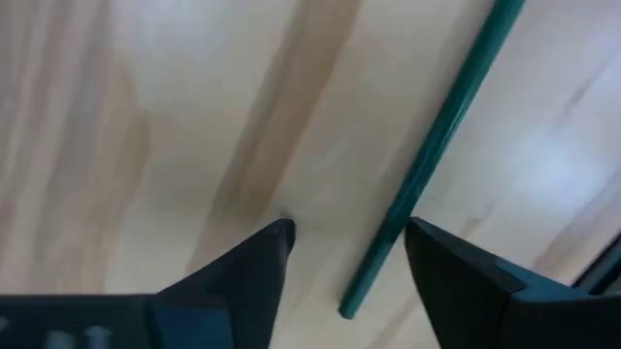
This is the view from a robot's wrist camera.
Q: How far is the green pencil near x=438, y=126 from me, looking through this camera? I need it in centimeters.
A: It's about 9 cm away.
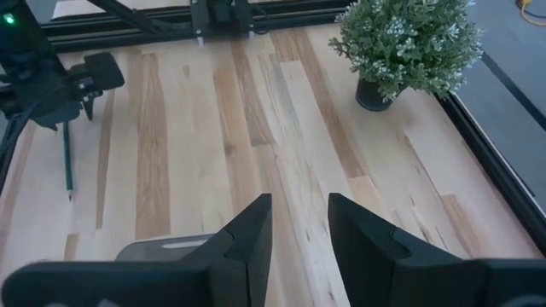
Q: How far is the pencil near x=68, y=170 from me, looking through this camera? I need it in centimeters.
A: It's about 41 cm away.
